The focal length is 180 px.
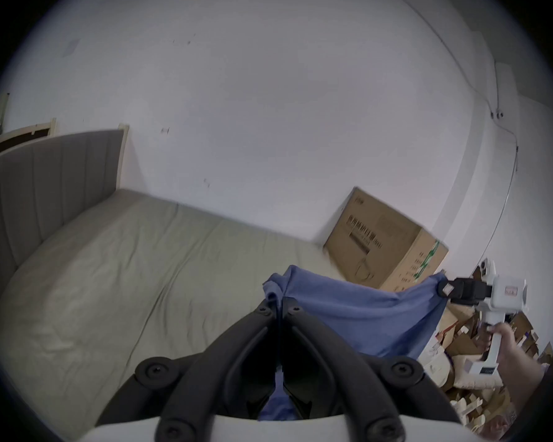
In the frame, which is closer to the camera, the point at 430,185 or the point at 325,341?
the point at 325,341

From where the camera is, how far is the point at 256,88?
2.556 feet

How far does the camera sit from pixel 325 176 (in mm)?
1083

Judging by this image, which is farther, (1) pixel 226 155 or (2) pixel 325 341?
(1) pixel 226 155

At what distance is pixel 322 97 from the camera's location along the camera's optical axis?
0.855m

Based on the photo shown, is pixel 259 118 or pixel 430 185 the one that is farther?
pixel 430 185

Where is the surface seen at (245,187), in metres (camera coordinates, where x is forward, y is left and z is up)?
(1.018, 0.183, 0.198)

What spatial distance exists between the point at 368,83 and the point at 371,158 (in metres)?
0.538

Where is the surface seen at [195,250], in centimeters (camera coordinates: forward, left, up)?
(66.8, 33.4, -11.8)

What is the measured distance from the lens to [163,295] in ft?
1.373

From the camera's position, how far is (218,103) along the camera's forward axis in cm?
78.1

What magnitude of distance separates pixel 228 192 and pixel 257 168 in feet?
0.728

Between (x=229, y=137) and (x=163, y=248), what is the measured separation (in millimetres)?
660

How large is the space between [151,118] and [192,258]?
0.830 meters

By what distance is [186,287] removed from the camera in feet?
1.609

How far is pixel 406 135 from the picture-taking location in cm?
102.2

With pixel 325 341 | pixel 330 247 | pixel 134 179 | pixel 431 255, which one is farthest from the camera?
pixel 330 247

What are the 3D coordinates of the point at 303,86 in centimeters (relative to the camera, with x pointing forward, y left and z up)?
(81.1, -15.1, 76.9)

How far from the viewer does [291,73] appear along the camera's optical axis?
2.513 ft

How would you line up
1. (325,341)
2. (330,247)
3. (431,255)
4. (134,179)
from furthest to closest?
(330,247) → (134,179) → (431,255) → (325,341)

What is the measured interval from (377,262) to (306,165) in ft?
2.274

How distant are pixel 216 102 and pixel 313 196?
820 millimetres

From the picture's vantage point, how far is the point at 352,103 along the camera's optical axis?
2.921 feet
